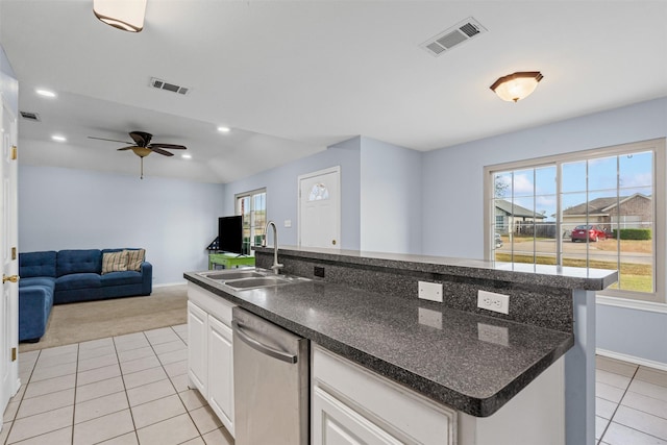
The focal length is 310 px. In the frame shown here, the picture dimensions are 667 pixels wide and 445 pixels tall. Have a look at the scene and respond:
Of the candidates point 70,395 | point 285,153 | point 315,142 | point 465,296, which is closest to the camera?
point 465,296

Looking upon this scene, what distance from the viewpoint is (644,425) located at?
2.05 metres

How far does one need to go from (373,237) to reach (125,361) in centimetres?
306

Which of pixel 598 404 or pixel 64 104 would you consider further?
pixel 64 104

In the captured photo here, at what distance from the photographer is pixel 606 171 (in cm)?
327

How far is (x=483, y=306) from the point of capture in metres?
1.30

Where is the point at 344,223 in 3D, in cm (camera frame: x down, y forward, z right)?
(1, 438, 15)

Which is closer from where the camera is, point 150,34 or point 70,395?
point 150,34

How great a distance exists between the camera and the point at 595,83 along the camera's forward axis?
2.64m

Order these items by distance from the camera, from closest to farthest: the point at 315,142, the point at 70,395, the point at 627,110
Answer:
the point at 70,395 → the point at 627,110 → the point at 315,142

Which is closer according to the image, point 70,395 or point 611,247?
point 70,395

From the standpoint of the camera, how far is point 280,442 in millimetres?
1287

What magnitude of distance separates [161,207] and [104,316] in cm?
302

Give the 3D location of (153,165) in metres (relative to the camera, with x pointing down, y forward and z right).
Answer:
(-1.19, 6.46, -3.73)

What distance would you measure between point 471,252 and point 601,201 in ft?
4.95

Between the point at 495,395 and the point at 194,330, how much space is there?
84.6 inches

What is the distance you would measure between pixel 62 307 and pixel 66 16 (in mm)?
4928

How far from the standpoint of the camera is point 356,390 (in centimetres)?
97

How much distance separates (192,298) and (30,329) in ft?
8.43

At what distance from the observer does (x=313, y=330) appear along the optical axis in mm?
1135

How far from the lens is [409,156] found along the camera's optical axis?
4777 millimetres

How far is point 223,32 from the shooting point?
1.99 metres

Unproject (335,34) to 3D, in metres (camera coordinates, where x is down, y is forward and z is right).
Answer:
(-1.22, 2.02, 0.01)
